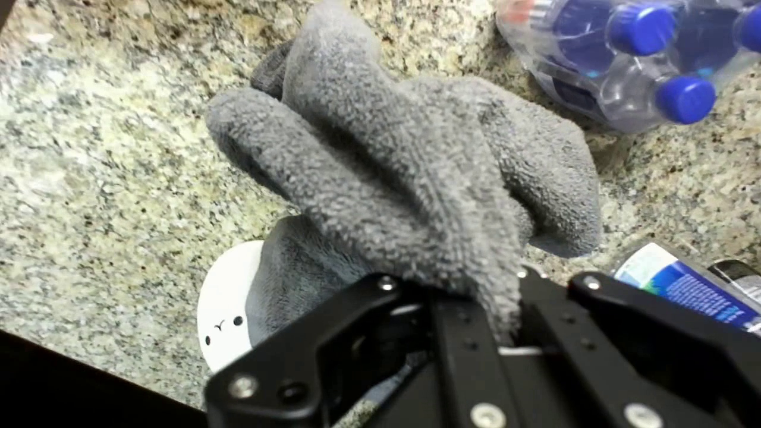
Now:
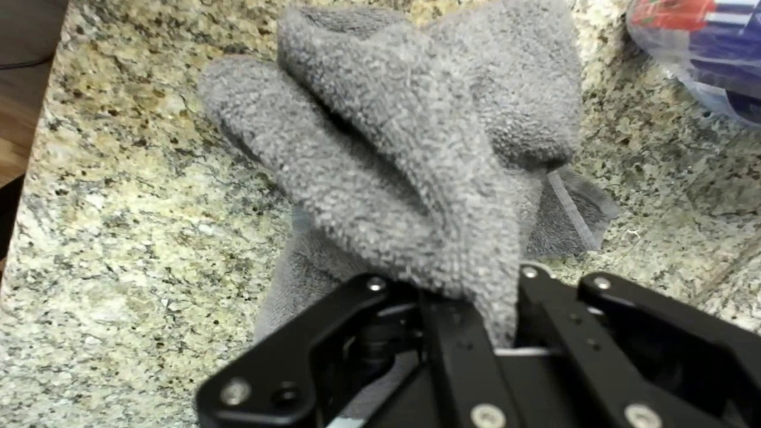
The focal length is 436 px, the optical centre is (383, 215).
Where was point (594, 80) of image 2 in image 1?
[472, 59]
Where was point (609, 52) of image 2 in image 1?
[484, 39]
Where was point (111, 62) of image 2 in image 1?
out of view
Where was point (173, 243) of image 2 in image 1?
[117, 129]
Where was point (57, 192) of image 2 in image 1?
[22, 63]
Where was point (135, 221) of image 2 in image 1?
[88, 102]
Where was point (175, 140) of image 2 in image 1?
[135, 38]
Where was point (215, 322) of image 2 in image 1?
[143, 210]
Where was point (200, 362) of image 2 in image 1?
[122, 246]
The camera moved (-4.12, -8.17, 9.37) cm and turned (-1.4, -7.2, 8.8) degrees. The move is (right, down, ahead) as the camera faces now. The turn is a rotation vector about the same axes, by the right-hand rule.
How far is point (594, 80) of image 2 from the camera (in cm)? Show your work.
Same point in image 1: (472, 59)
Lens distortion: small
With the camera's turn undone = (472, 59) rotated by (1.4, 7.2, -8.8) degrees = (505, 25)
Parallax in x = 505 - 594 = -89 px
Pixels from centre = 505 - 383 = 122 px
Depth = (focal length * move right - pixels from centre * move ahead) / parallax = (436 * (-4.12) - 122 * 9.37) / (-89) = (-1796.32 - 1143.14) / (-89) = -2939.46 / (-89) = 33.0 cm
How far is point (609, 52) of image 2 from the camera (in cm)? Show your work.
Same point in image 1: (484, 39)
Lens distortion: small
With the camera's turn undone = (484, 39) rotated by (1.4, 7.2, -8.8) degrees = (514, 2)
Parallax in x = 514 - 609 = -95 px
Pixels from centre = 514 - 383 = 131 px
Depth = (focal length * move right - pixels from centre * move ahead) / parallax = (436 * (-4.12) - 131 * 9.37) / (-95) = (-1796.32 - 1227.47) / (-95) = -3023.79 / (-95) = 31.8 cm
